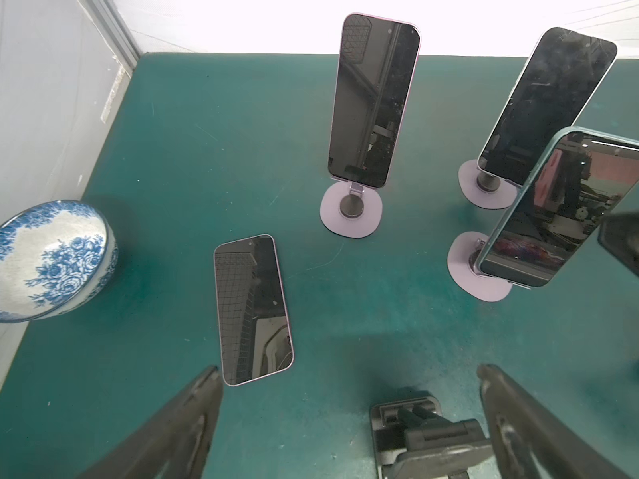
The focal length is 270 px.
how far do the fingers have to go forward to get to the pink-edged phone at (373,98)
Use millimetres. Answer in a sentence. The fingertips would draw level with the pink-edged phone at (373,98) after a forward move of 185 mm.
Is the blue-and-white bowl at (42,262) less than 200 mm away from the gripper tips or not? no
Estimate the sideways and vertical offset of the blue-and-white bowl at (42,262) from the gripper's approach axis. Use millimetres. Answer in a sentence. The alignment correction needed for the blue-and-white bowl at (42,262) in the gripper's frame is 340 mm to the left and 75 mm down.
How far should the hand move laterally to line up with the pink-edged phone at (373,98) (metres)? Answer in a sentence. The lateral move that lines the hand up with the pink-edged phone at (373,98) is 0.019 m to the right.
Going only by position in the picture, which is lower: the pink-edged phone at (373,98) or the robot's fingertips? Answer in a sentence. In the picture, the robot's fingertips appear lower than the pink-edged phone at (373,98).
